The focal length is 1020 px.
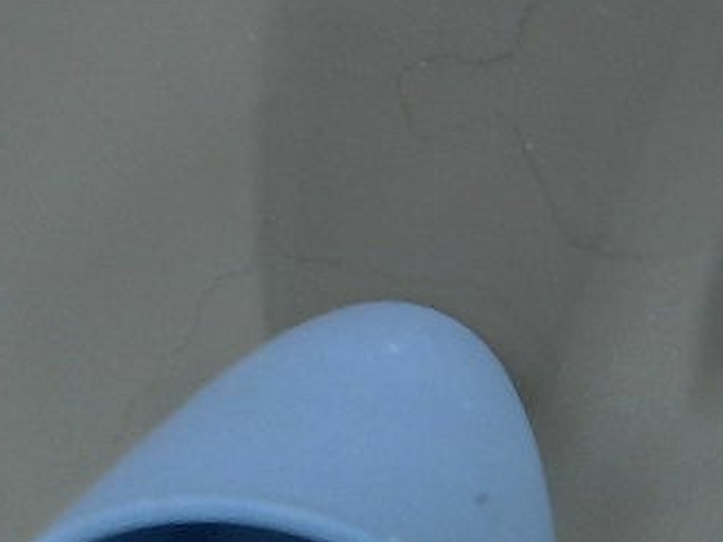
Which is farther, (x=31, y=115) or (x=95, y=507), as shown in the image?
(x=31, y=115)

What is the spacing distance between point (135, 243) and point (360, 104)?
5.9 centimetres

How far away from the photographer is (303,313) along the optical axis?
22.6cm

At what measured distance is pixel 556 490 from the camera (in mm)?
227

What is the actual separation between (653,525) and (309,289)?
93 mm

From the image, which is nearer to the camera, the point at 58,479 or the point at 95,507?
the point at 95,507

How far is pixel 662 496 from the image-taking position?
22.3 centimetres

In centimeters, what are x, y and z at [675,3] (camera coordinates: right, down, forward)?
(6.1, -5.2, 19.0)

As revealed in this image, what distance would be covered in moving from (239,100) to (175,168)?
2.1cm

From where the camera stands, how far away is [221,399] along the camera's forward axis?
0.580 ft

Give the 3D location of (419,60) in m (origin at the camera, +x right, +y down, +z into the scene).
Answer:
(0.012, -0.043, 0.204)

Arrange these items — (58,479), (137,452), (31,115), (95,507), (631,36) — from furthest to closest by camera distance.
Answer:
(58,479), (31,115), (631,36), (137,452), (95,507)

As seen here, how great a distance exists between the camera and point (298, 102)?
0.211 metres

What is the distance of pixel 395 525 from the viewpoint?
0.136 m

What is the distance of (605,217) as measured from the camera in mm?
206

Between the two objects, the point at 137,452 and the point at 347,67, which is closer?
the point at 137,452

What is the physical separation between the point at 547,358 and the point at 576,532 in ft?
0.139

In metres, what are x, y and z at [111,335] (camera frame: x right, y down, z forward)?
(-0.055, 0.014, 0.236)

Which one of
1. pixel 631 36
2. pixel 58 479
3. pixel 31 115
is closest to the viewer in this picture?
pixel 631 36

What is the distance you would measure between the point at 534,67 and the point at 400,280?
0.054 metres

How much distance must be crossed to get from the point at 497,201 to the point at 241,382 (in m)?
0.065

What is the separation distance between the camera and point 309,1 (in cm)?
20.4

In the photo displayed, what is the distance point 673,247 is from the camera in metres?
0.205
